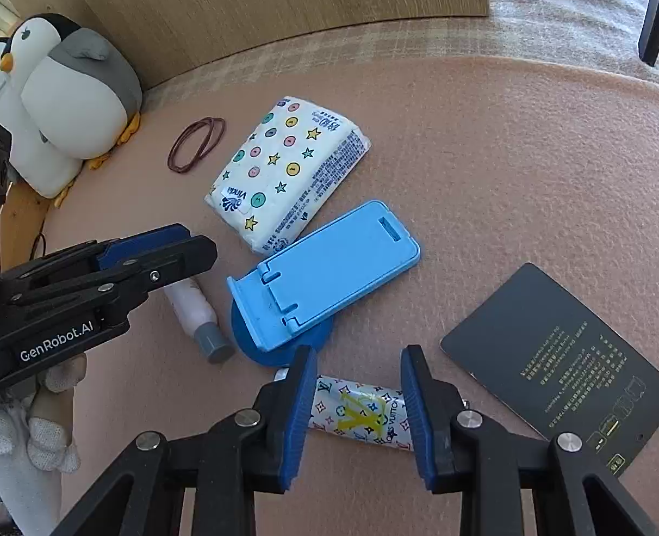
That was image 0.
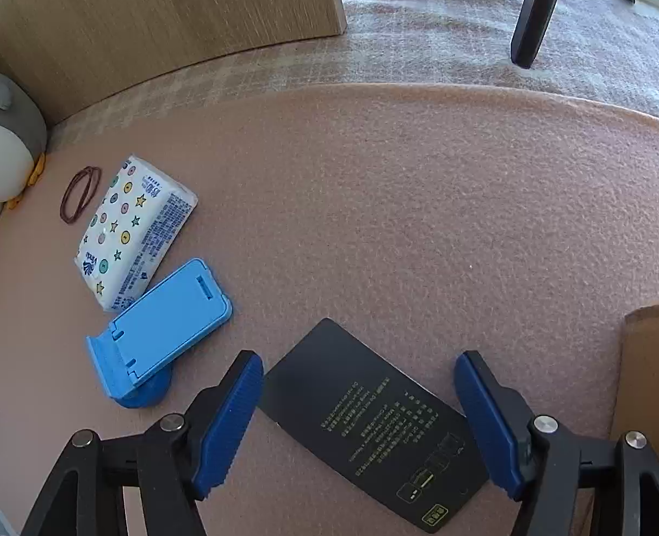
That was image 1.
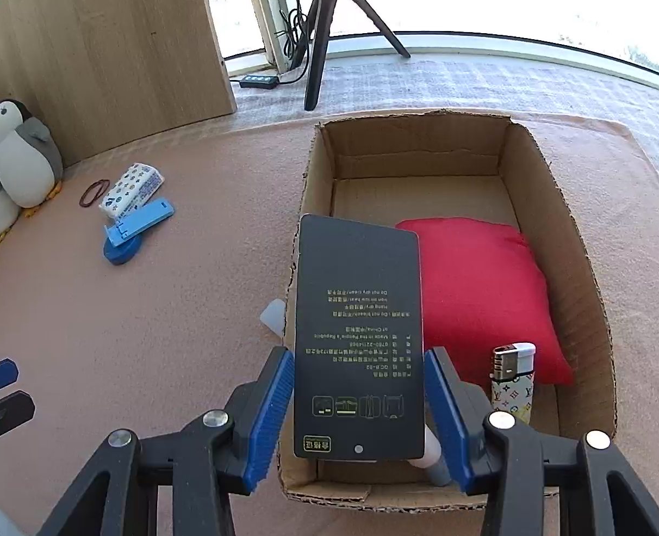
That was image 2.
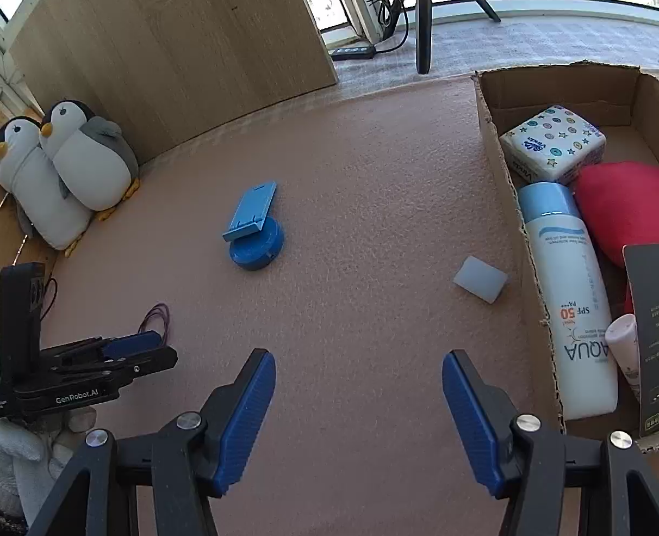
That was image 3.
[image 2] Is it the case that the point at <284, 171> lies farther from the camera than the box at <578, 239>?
yep
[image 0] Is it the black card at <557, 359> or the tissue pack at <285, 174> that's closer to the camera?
the black card
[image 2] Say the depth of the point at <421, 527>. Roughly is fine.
15 centimetres
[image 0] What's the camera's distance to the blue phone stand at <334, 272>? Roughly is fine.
14 centimetres
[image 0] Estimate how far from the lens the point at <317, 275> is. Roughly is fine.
14 centimetres
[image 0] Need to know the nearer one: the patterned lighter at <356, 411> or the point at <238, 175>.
the patterned lighter at <356, 411>
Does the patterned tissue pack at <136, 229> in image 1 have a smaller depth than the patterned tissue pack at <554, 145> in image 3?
yep
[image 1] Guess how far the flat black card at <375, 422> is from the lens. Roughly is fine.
12 centimetres
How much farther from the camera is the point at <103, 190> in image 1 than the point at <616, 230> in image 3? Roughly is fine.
7 centimetres
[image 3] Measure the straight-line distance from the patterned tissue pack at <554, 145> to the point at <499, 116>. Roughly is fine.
7 centimetres
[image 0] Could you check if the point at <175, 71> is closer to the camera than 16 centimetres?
nope
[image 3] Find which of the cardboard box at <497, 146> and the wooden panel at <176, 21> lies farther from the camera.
the wooden panel
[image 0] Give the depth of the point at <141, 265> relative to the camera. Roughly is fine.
13 centimetres
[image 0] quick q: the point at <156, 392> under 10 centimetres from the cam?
nope
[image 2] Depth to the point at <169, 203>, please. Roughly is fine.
34 centimetres
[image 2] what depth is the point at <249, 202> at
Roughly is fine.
31 centimetres
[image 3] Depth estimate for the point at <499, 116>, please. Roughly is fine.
23 centimetres
